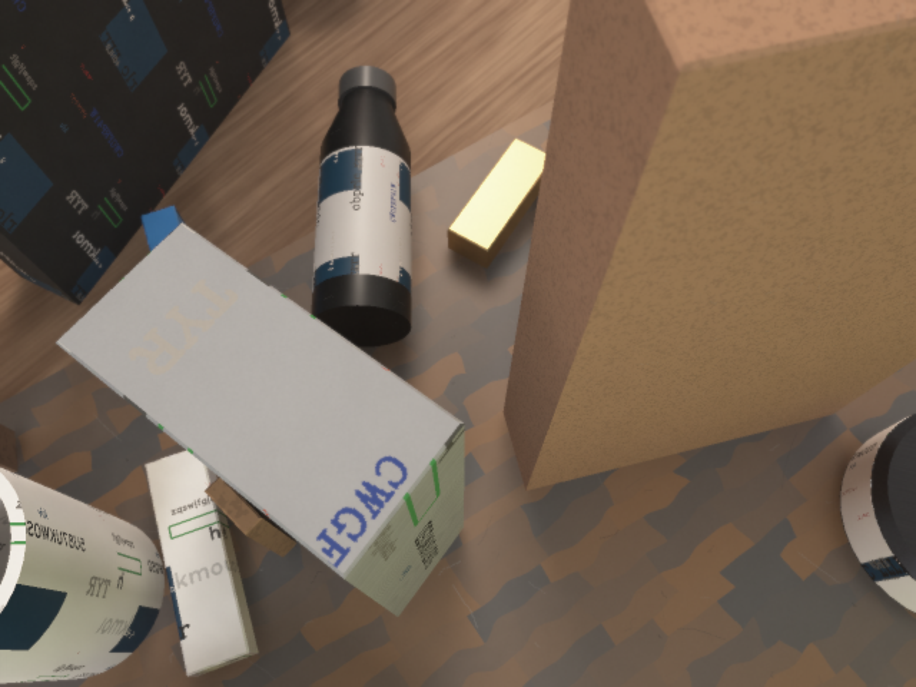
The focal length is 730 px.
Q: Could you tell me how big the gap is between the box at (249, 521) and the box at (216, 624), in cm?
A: approx. 0.8 cm
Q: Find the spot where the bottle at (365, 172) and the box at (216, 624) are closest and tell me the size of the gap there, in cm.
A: approx. 6.9 cm
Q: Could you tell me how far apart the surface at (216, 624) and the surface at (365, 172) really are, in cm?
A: approx. 20.2 cm
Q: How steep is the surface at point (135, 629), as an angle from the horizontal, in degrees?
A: approx. 89 degrees
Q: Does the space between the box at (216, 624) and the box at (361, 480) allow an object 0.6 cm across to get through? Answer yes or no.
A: no
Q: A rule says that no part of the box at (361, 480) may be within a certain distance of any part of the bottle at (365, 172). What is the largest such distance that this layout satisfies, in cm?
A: approx. 2.8 cm
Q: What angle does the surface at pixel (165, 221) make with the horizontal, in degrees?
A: approx. 0 degrees
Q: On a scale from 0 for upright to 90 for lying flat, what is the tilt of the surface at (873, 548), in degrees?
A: approx. 0 degrees
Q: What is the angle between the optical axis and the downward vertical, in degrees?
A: approx. 24 degrees
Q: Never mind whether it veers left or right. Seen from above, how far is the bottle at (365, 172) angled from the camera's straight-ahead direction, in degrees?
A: approx. 1 degree
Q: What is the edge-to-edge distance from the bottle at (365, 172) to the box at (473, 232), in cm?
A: approx. 1.8 cm
